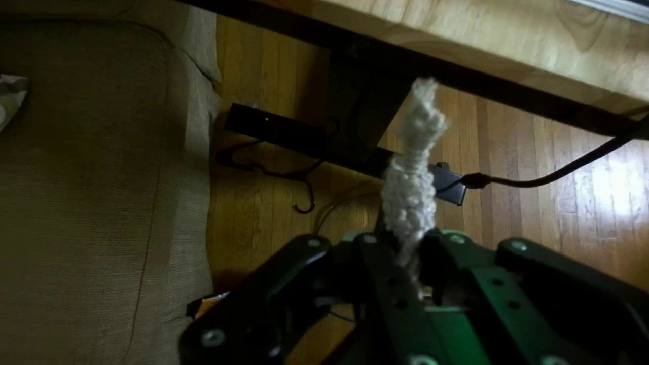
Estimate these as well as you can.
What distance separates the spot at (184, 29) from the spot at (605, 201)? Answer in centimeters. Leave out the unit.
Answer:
115.1
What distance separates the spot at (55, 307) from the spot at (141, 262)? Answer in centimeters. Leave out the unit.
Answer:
11.8
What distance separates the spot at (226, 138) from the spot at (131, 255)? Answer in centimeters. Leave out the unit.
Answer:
54.1
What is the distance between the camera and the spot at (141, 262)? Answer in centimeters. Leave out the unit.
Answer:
56.3
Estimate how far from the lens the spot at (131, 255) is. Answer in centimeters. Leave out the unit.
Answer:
55.1
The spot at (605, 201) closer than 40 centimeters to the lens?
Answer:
no
